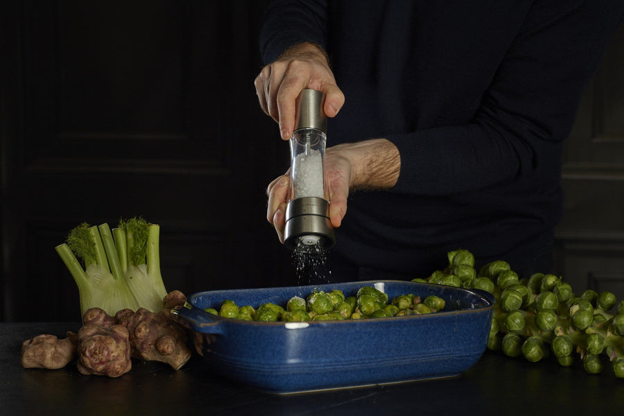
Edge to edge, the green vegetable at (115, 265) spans 0.15 m.
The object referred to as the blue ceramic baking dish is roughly 0.32 m long.
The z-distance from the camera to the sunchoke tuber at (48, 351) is 1.18 m.
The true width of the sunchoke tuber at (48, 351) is 0.04 m.
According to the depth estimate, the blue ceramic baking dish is 1.09 m from the camera.
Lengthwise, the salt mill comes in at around 0.19 m.
